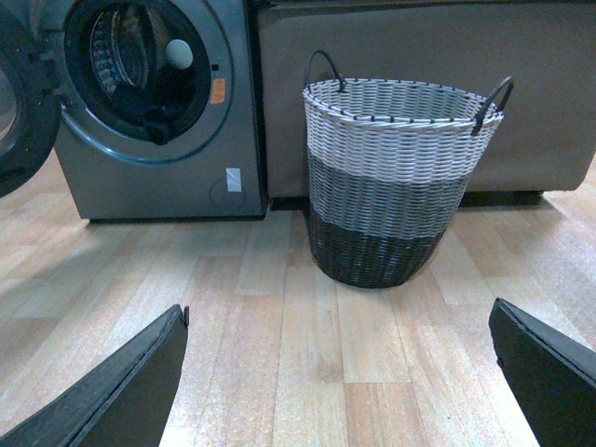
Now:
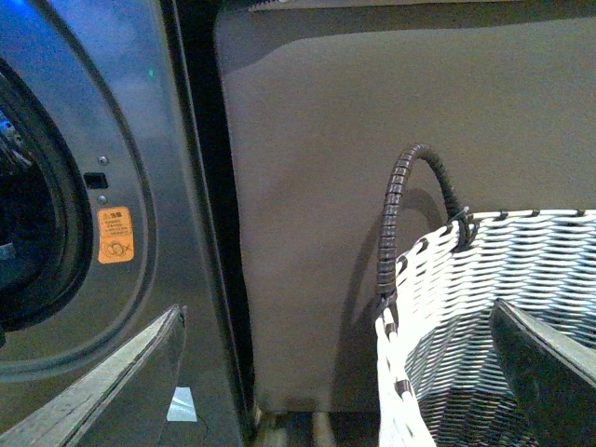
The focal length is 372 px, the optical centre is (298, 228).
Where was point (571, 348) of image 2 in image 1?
on the gripper
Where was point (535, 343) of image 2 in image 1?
on the gripper
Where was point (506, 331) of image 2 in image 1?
on the gripper
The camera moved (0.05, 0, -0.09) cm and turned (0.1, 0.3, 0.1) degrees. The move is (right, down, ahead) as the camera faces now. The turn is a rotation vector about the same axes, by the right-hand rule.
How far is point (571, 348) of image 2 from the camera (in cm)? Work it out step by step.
Same point in image 1: it moves with the camera, so can't triangulate
Depth ~ 7.7 cm
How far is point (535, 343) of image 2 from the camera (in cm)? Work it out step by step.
Same point in image 1: it moves with the camera, so can't triangulate
Depth ~ 8.2 cm
